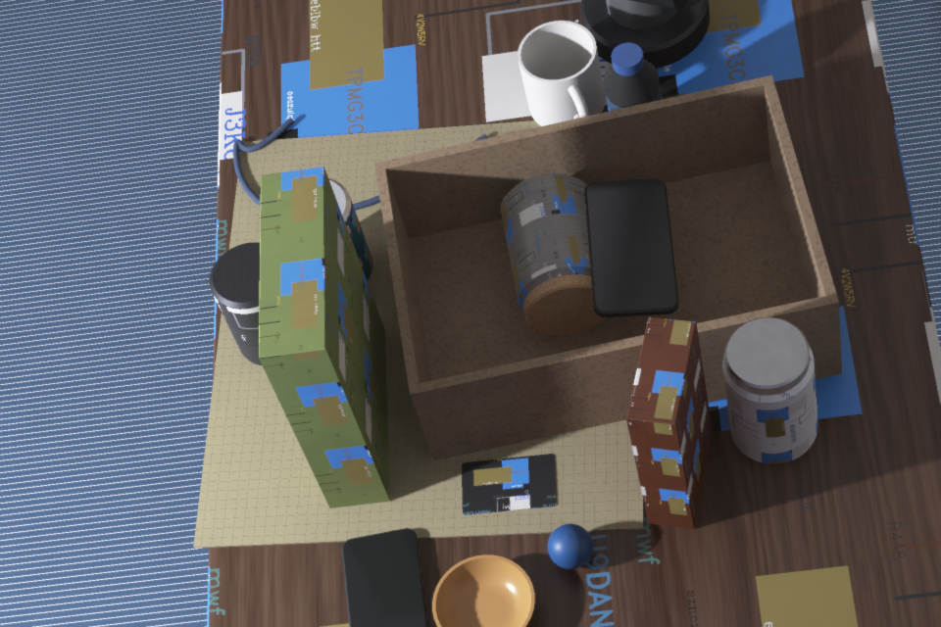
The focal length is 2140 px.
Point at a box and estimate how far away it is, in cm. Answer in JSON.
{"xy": [322, 337], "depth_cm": 173.9}
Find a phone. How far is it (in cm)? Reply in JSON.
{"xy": [630, 248], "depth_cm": 196.1}
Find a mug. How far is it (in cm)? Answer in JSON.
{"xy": [561, 72], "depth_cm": 218.5}
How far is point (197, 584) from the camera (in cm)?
273.7
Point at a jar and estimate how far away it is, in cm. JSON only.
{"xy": [551, 253], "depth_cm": 195.9}
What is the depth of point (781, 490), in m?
1.89
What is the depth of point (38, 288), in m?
3.04
